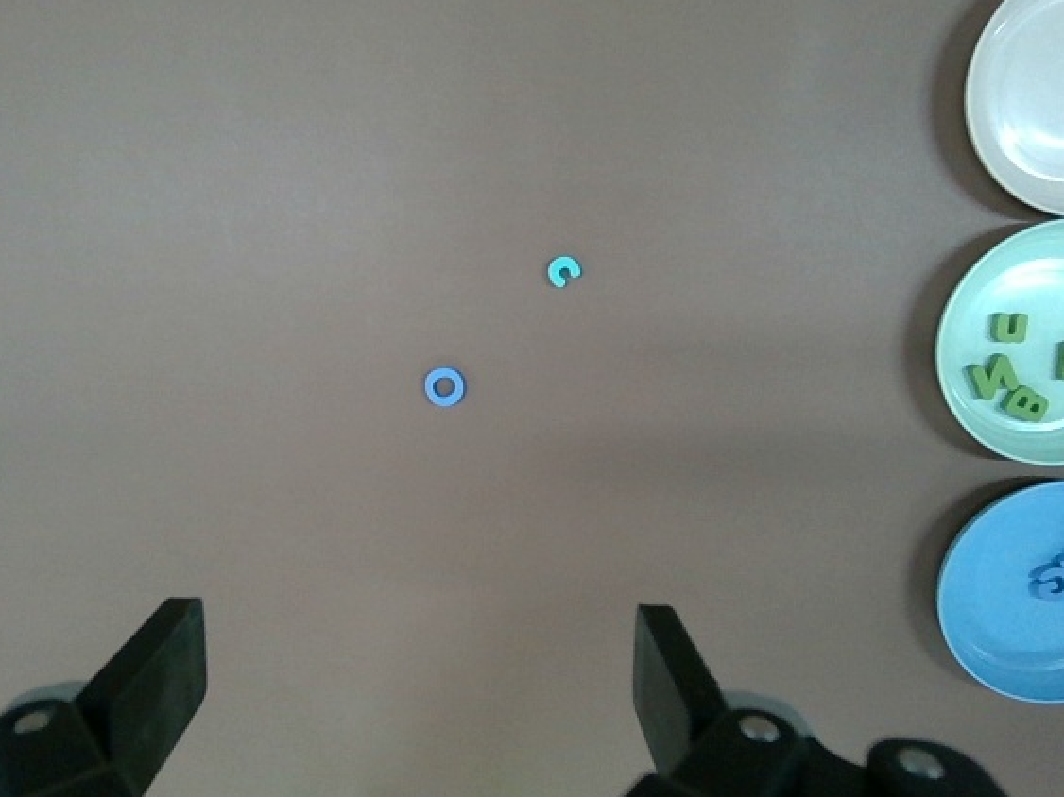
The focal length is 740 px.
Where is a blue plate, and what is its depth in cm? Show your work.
Pixel: (1000, 601)
Edges: (1001, 499), (1001, 694)
Apparent size = 694 - 499 = 195 px
Real size ≈ 17.0 cm
Depth = focal length · real size / apparent size = 740 · 17.0 / 195 = 64.5 cm
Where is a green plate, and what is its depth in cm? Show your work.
Pixel: (1000, 340)
Edges: (1000, 244), (1000, 454)
Apparent size = 454 - 244 = 210 px
Real size ≈ 17.2 cm
Depth = focal length · real size / apparent size = 740 · 17.2 / 210 = 60.6 cm
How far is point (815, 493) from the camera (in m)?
0.627
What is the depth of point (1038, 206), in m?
0.576
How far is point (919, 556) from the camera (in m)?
0.632
